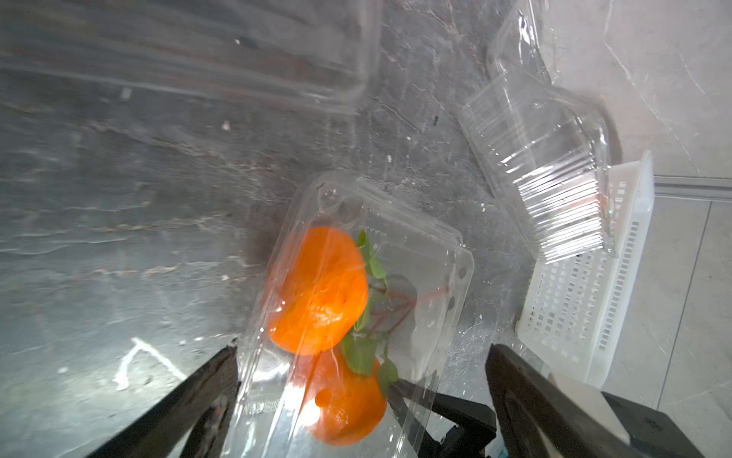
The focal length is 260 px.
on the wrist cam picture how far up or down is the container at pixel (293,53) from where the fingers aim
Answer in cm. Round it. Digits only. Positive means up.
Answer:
+10
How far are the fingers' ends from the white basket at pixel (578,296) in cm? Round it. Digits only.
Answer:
42
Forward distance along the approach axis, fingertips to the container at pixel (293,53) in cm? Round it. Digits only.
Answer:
11
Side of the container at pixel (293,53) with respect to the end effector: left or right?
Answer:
left
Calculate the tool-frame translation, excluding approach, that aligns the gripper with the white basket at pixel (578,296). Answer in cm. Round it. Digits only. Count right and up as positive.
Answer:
+31, -18
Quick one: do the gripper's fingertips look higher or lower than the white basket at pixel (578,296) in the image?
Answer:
lower
